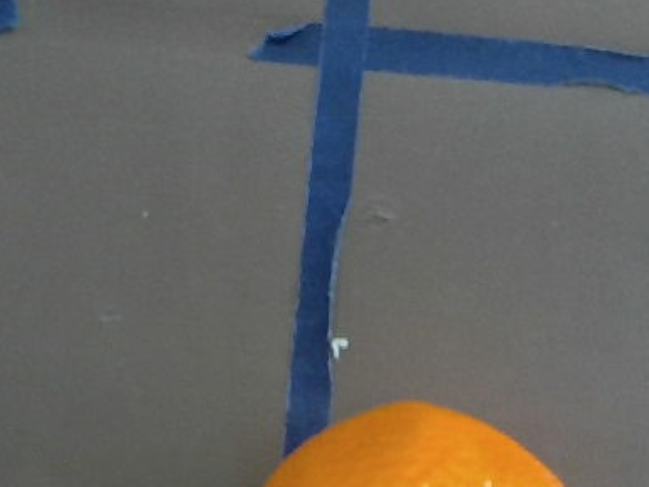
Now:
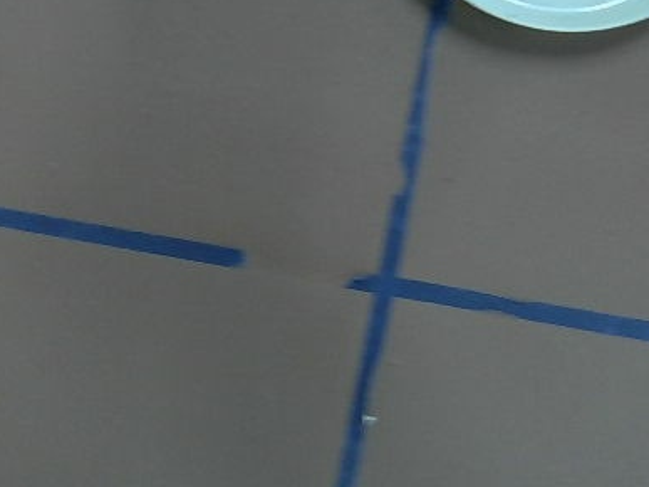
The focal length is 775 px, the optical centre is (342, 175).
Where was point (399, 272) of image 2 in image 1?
[374, 19]
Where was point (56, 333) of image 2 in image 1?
out of view
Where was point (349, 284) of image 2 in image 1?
[257, 50]
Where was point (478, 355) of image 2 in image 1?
[555, 180]
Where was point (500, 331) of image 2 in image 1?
[598, 124]
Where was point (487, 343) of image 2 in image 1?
[571, 152]
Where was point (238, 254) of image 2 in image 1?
out of view
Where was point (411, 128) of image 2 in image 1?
out of view
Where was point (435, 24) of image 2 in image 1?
out of view
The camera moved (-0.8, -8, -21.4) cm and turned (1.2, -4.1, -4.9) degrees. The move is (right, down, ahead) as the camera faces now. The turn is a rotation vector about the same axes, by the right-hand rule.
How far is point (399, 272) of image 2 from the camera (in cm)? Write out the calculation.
Match in image 1: (374, 19)
Lens distortion: small
With the camera's turn undone = (374, 19) rotated by (-1.2, 4.1, 4.9) degrees = (442, 41)
Disparity in y = 41 - 272 = -231 px
Pixels from centre = 41 - 175 = -134 px
Depth = (focal length * move down - pixels from centre * move ahead) / disparity = (775 * (-8) - (-134) * (-21.4)) / (-231) = (-6200 - 2867.6) / (-231) = -9067.6 / (-231) = 39.3 cm
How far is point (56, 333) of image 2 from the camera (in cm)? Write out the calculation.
Match in image 1: out of view, so can't triangulate
Estimated depth ~ 39.2 cm
